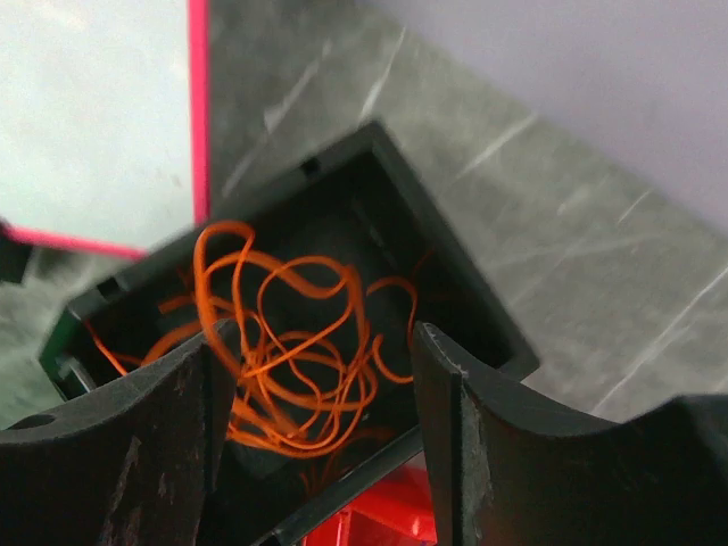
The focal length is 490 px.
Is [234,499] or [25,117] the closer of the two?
[25,117]

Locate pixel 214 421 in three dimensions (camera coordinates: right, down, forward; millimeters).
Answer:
(-36, 36, 117)

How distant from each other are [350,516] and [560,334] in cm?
15.3

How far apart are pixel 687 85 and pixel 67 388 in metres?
0.312

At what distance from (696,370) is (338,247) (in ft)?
0.716

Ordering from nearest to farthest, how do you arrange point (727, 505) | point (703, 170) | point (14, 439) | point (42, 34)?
1. point (727, 505)
2. point (14, 439)
3. point (42, 34)
4. point (703, 170)

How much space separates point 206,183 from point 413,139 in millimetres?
134

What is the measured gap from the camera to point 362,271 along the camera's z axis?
0.882 feet

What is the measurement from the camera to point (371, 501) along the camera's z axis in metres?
0.202

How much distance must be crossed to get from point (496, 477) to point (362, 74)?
0.854ft

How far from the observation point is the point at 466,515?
0.084 meters

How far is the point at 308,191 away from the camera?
0.667 ft

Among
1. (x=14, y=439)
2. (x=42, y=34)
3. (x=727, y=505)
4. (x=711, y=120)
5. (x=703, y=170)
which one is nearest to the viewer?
(x=727, y=505)

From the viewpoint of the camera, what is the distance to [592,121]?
283 mm

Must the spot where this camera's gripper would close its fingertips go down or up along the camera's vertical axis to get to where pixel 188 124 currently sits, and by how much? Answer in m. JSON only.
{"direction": "up", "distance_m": 0.074}

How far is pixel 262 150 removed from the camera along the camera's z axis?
27.2cm

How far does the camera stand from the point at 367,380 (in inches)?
10.31

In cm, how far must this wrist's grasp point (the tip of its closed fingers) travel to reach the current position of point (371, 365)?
11.8

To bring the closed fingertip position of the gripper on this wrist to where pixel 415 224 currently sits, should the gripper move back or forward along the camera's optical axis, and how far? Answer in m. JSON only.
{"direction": "forward", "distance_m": 0.054}

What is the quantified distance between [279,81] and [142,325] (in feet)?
0.503

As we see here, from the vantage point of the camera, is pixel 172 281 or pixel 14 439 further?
pixel 172 281

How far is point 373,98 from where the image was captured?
284 mm

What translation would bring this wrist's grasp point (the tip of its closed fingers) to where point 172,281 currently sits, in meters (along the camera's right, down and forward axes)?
(-0.069, -0.014, 0.054)

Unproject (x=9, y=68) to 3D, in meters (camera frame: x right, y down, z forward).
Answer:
(-0.132, -0.076, 0.176)

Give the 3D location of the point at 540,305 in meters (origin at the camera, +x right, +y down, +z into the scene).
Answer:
(0.099, 0.018, 0.282)

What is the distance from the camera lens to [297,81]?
0.279 metres

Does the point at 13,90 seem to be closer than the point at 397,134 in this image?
Yes
